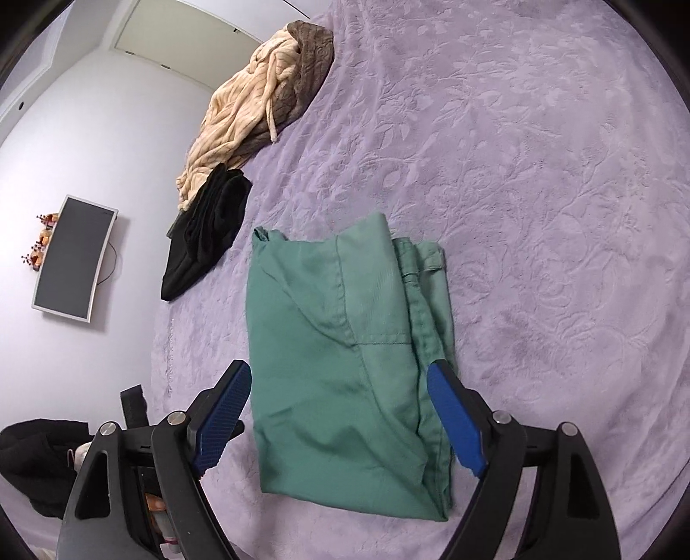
Query: Depth of the surface at (294, 269) from the viewer in cm? Leave out the unit.
Result: 29.1
Query: Compare the surface at (446, 498) with the surface at (247, 425): which one is closer to the camera?
Result: surface at (446, 498)
Query: Can you estimate how far the surface at (260, 363) is from the surface at (294, 269) in cm? Leave out the unit.
Result: 12.5
Query: What's the depth to the surface at (487, 184) in cm? Leave out the unit.
Result: 22.4
Query: what depth is the surface at (312, 156) at
[cm] Leave out the unit.
Result: 42.2
Query: Please report the distance between the lens and the surface at (258, 111). [cm] Leave out the unit.
Result: 50.6
Query: How distant is the surface at (247, 425) from the surface at (487, 184) in cm? Leave out the unit.
Result: 45.8
Query: Please give distance of the surface at (312, 156) from the surface at (258, 111). [cm] Leave out the unit.
Result: 25.8
